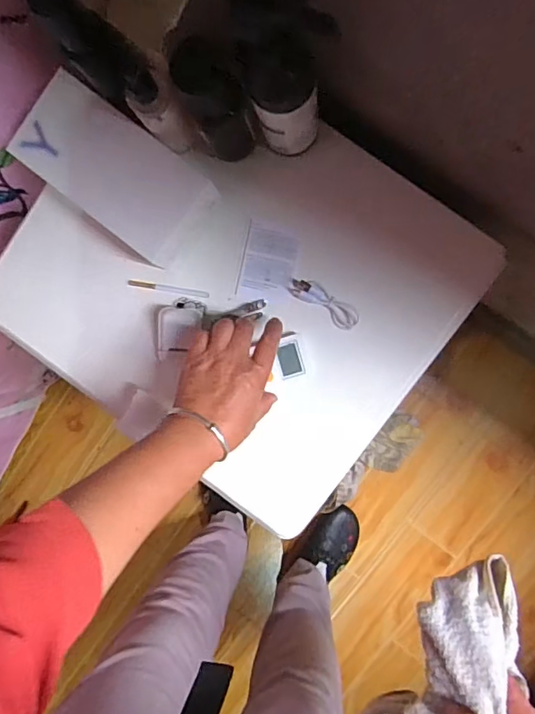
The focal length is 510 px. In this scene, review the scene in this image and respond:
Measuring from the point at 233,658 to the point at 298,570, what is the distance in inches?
9.77

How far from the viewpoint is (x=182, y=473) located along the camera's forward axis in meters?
0.392

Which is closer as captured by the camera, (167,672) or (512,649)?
(512,649)

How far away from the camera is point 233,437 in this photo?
0.428 m

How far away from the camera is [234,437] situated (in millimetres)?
428

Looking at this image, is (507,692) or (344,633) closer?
(507,692)

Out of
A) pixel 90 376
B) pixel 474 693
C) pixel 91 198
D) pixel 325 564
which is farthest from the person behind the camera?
pixel 325 564

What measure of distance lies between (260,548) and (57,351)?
2.318 ft

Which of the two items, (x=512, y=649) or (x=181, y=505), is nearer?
(x=512, y=649)

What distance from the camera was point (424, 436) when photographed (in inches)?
39.61

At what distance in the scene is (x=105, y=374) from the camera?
1.809 ft

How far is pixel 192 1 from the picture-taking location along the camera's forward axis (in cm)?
36.3

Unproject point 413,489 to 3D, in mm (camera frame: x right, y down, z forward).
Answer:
(295, 266, 1016)

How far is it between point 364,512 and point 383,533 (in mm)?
59

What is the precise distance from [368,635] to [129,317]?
848mm

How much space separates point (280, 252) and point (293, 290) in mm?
41

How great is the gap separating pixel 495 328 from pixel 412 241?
0.517m

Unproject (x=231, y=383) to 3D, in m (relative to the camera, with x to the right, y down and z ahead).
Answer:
(-0.031, 0.023, 0.432)

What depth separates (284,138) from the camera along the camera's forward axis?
1.485 feet

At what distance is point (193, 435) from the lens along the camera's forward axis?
0.403 m

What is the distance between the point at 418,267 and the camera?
0.503 m

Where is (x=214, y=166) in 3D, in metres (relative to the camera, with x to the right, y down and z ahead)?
(-0.053, -0.193, 0.512)

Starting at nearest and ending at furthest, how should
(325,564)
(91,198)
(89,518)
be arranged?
(89,518) → (91,198) → (325,564)
